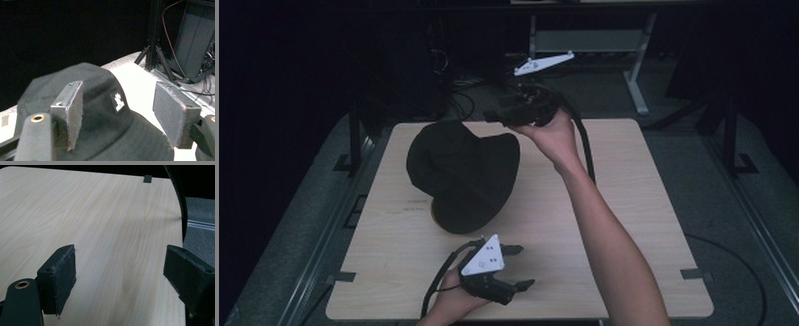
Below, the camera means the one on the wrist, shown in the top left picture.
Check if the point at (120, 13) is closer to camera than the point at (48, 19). nope
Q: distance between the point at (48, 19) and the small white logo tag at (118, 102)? approximately 91.8 cm
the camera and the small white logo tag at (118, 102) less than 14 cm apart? nope
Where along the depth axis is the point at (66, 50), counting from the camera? approximately 109.9 cm
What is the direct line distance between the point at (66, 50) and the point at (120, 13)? approximately 52.6 cm
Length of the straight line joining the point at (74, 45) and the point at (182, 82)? approximately 107.2 cm
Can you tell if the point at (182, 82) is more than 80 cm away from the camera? yep
